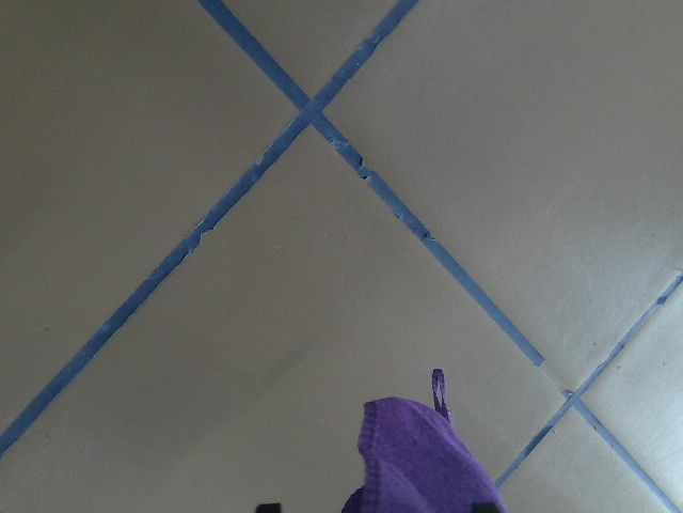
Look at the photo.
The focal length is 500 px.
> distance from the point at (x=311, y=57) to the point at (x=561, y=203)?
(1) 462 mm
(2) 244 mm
2
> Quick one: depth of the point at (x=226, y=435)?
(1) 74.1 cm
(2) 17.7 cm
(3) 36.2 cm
3
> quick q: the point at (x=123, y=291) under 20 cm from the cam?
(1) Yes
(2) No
2
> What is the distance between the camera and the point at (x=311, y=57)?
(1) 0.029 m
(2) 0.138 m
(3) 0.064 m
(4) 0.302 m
4
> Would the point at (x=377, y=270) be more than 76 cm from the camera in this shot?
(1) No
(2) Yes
1
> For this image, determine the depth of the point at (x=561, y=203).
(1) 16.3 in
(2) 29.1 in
1
